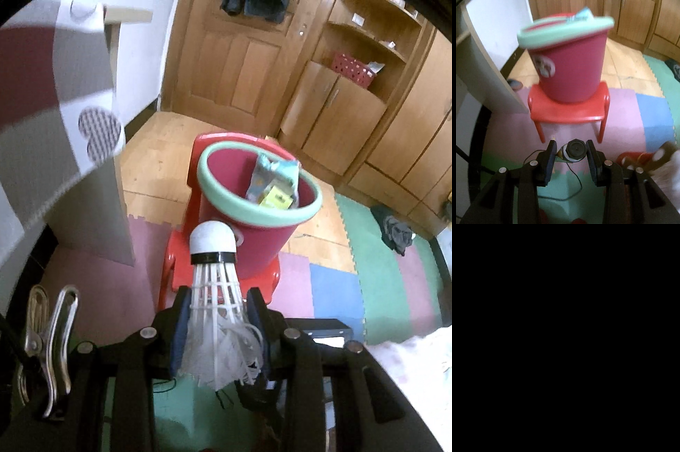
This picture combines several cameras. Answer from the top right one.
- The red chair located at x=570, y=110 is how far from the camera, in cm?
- The z-distance from the camera to the red chair located at x=570, y=110 is 32.6 cm.
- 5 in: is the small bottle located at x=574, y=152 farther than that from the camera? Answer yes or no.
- no
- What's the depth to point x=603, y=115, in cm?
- The distance between the lens and point x=603, y=115 is 31.6 cm.
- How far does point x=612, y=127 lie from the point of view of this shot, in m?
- Point x=612, y=127 is at a depth of 0.556 m.
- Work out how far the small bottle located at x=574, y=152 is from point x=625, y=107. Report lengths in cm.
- The distance of the small bottle located at x=574, y=152 from point x=625, y=107 is about 62.8 cm.
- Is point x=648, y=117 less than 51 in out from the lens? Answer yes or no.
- yes
